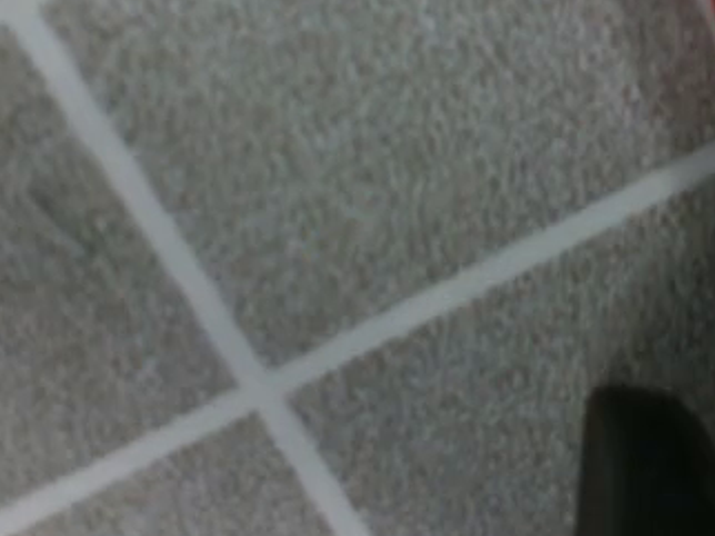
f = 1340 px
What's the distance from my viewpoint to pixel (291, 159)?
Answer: I'd estimate 10.5 centimetres.
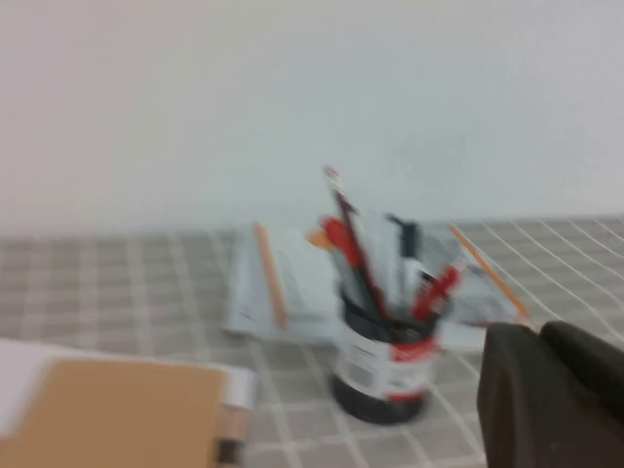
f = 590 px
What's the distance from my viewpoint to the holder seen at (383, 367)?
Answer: I'd estimate 46.1 centimetres.
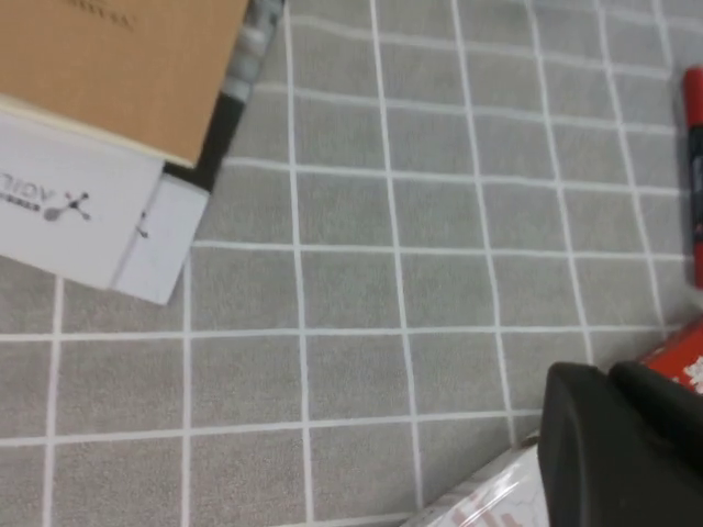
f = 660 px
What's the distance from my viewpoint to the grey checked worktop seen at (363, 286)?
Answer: I'd estimate 30.3 centimetres.
